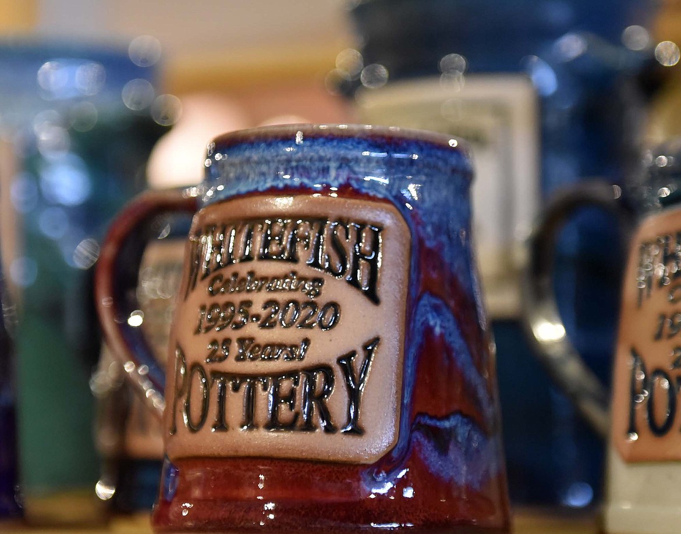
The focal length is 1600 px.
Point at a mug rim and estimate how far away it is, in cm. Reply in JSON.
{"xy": [339, 133], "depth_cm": 46.7}
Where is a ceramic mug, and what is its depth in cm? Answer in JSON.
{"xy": [317, 338], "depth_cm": 45.3}
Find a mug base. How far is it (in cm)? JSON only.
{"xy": [318, 501], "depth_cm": 44.2}
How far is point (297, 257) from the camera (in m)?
0.461
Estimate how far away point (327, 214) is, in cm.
46.4
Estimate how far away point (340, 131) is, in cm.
46.7
